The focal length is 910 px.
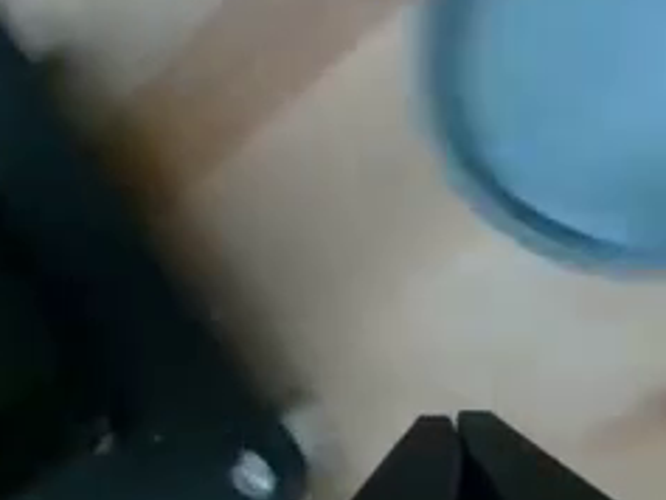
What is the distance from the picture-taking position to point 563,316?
0.613ft

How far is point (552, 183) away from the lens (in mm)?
183

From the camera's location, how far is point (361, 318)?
0.682ft

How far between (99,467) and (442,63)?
12.2 centimetres

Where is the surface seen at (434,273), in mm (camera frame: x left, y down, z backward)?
(-22, 5, -197)

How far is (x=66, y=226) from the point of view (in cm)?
21.0

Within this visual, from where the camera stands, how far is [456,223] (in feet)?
0.628

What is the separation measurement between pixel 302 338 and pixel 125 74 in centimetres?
7.4

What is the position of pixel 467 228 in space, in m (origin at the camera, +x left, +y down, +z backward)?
(-0.028, -0.004, -0.191)

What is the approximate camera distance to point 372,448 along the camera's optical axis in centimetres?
21.5

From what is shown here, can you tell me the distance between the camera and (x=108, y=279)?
20.8 cm

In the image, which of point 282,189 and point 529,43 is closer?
point 529,43

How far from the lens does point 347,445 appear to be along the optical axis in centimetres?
21.8

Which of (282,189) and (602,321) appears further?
(282,189)

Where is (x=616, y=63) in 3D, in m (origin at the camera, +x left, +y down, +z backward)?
(-0.054, -0.035, -0.172)

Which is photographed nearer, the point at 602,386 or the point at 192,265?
the point at 602,386

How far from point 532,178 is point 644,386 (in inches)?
1.91

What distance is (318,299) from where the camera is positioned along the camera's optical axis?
21.1 cm

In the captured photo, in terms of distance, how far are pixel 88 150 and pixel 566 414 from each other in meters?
0.129

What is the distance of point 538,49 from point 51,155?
0.359ft

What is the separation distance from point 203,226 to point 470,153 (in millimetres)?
68
